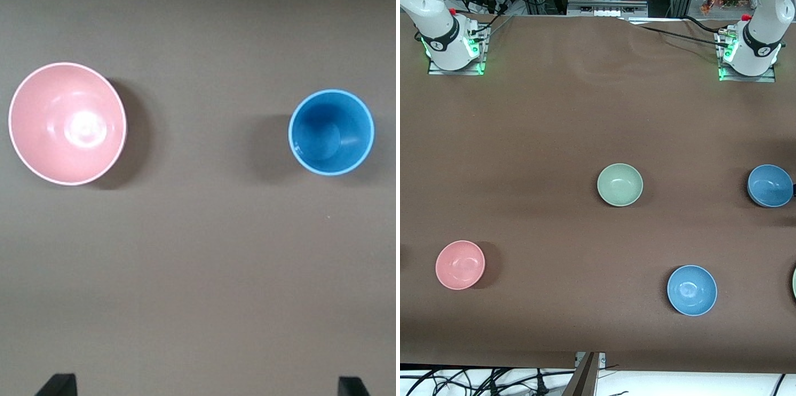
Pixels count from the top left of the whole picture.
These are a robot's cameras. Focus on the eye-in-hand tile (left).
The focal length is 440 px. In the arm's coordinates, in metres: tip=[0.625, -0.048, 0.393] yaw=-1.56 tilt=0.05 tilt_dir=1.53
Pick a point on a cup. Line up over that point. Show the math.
Cup: at (330, 133)
Where the gripper would land: (246, 237)
Gap right in the picture ≈ 0.102 m
Gap up in the picture ≈ 0.125 m
Picture right, in the arm's axes = (cos(yaw), sin(yaw)) = (cos(-1.56), sin(-1.56)) = (0.011, -1.000)
Picture up, in the arm's axes = (-sin(yaw), cos(yaw)) = (1.000, 0.011)
Move = gap right · picture right + gap up · picture up = 0.102 · (0.011, -1.000) + 0.125 · (1.000, 0.011) = (0.126, -0.101) m
New position = tip + move = (0.625, -0.048) + (0.126, -0.101) = (0.751, -0.149) m
Length of the move = √(0.126² + (-0.101)²) = 0.161 m
Lined up to begin with (within 0.02 m)? 0.161 ≥ 0.02, so no
